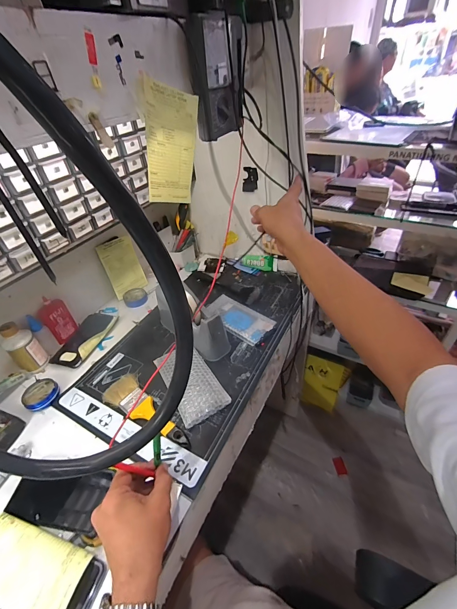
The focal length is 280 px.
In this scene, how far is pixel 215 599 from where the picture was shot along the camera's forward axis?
473 millimetres

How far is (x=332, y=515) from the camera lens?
3.337 ft

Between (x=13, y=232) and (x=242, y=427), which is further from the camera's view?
(x=242, y=427)

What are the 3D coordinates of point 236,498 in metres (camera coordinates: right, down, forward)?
(0.031, 0.718, 1.055)

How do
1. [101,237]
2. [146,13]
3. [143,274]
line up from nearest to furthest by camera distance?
[146,13]
[101,237]
[143,274]

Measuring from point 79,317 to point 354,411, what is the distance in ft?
3.800

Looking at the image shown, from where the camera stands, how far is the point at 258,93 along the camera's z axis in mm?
592

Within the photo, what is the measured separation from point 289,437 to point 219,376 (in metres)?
0.838

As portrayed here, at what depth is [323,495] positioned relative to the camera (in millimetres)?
1063

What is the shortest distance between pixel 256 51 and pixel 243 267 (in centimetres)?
48.2

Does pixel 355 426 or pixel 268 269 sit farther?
pixel 355 426

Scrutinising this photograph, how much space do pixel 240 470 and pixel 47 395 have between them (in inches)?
32.79

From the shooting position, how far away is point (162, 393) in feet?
1.828

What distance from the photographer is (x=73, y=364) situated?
0.616 m

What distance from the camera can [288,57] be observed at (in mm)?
542

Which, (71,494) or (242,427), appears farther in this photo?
(71,494)

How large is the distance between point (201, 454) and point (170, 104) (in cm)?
53.5

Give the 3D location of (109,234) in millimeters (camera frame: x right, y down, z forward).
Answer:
(-304, -178, 725)

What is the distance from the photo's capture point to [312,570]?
0.928 metres

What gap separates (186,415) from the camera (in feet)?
1.626

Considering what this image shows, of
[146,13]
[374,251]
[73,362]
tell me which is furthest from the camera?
[374,251]

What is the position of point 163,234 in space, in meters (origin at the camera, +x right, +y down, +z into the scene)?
(-0.197, -0.211, 0.863)

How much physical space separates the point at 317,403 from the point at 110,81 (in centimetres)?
130.4
